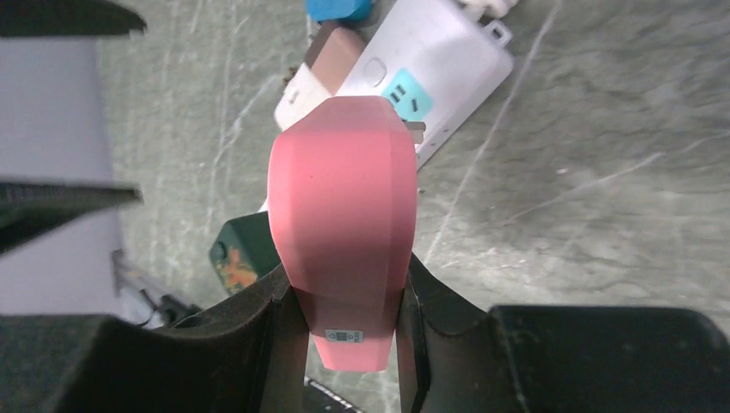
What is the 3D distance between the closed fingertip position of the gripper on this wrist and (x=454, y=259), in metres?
0.14

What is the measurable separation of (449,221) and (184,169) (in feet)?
1.26

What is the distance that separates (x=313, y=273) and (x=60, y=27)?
0.20m

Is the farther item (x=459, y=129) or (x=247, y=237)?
(x=247, y=237)

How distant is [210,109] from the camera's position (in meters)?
0.43

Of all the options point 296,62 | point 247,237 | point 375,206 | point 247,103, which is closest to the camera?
point 375,206

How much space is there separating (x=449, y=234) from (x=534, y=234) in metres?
0.06

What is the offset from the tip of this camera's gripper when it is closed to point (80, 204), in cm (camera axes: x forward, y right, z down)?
(1.2, -12.1, -1.9)

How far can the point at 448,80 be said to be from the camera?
0.22 m

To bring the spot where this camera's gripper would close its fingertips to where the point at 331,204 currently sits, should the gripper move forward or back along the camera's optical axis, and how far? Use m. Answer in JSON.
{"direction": "back", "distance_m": 0.067}

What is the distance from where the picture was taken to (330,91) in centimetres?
28.1

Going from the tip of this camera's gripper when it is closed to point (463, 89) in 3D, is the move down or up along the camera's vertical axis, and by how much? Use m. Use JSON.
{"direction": "up", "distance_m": 0.085}

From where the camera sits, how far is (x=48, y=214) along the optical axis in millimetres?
168

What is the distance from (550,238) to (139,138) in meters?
0.58

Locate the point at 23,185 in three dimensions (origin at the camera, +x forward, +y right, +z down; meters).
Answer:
(0.145, -0.136, -0.008)

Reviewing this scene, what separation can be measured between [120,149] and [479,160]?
61.9 cm

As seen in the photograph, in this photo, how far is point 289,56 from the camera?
0.34 meters

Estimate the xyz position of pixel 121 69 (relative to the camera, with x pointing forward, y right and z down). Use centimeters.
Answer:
(55.8, -37.7, -20.5)

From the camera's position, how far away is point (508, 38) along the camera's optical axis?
0.22 metres

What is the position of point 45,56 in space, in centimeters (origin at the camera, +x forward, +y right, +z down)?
(57.7, -51.0, -23.2)

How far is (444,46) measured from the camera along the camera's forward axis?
215mm

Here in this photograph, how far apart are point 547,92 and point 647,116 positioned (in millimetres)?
51

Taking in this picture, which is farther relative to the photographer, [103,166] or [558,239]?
[103,166]

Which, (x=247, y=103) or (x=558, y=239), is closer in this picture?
(x=558, y=239)

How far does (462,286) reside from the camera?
27.1cm

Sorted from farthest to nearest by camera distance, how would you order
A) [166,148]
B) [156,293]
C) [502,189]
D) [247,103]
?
[156,293]
[166,148]
[247,103]
[502,189]

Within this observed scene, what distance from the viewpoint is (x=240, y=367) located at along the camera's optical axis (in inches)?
2.47
